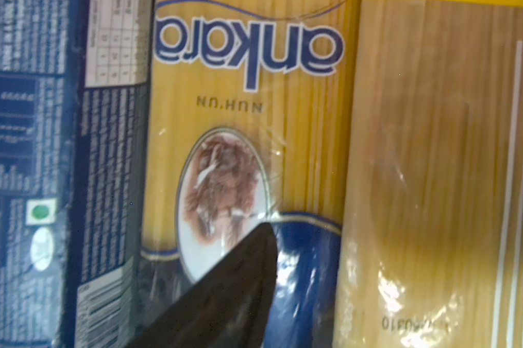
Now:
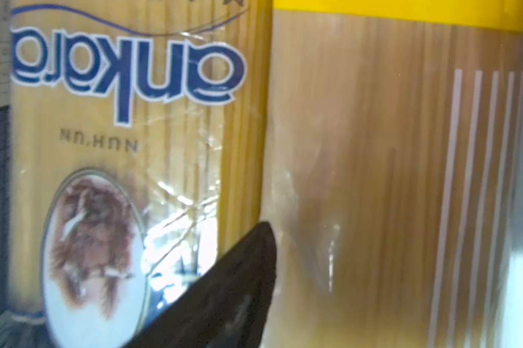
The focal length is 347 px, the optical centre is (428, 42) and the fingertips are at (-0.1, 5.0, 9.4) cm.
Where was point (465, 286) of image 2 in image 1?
out of view
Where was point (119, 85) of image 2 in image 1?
[248, 59]
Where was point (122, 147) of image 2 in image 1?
[250, 109]
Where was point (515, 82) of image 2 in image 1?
out of view
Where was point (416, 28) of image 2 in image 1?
[486, 9]
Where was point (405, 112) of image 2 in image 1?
[477, 75]
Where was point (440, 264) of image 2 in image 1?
[508, 200]
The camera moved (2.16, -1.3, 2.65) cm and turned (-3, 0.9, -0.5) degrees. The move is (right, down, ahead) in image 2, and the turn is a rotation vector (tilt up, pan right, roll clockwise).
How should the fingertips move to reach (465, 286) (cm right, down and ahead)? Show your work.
In image 1: out of view, so can't triangulate
Depth by eye: about 9.9 cm
Right of the camera: about 1.1 cm
Down from the camera: about 6.5 cm
From the fingertips = (right, down, depth) - fingertips = (1.1, 6.5, 9.9) - (-0.1, 5.0, 9.4) = (1.2, 1.5, 0.5) cm
Between the fingers? maybe
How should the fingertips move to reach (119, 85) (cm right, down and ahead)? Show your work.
In image 1: (248, 59)
Lens distortion: small
Without the rotation = (248, 59) rotated by (3, -0.9, 0.5) degrees = (241, 39)
Parallax in x = 241 - 119 = 122 px
Pixels from centre = 241 - 428 = -187 px
Depth = (focal length * move right - pixels from centre * move ahead) / parallax = (347 * 2.16 - (-187) * 2.65) / 122 = (749.52 - (-495.55)) / 122 = 1245.07 / 122 = 10.2 cm
Right of the camera = (x - centre x) * depth / focal length = (119 - 428) * 10.2 / 347 = -9.1 cm
Down from the camera = (y - centre y) * depth / focal length = (85 - 42) * 10.2 / 347 = 1.3 cm
From the fingertips = (right, down, depth) - fingertips = (-9.1, 1.3, 10.2) - (-0.1, 5.0, 9.4) = (-9.0, -3.7, 0.8) cm
Between the fingers? no
